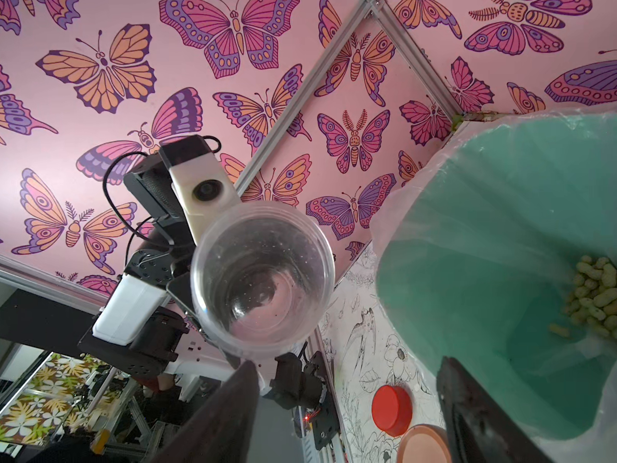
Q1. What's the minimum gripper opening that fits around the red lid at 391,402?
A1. 7cm.

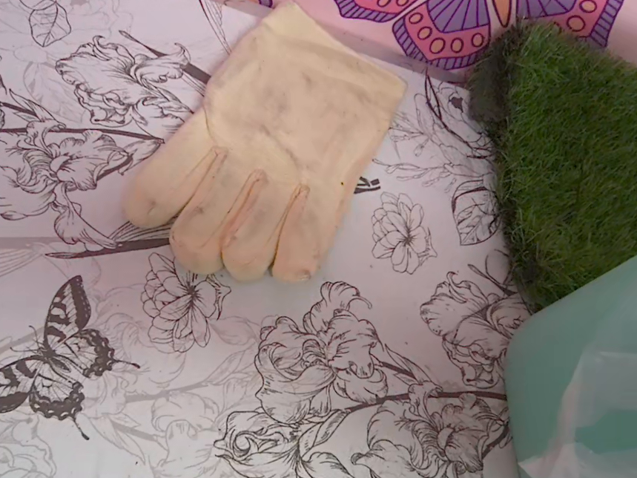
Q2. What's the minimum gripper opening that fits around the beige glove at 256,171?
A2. 13cm.

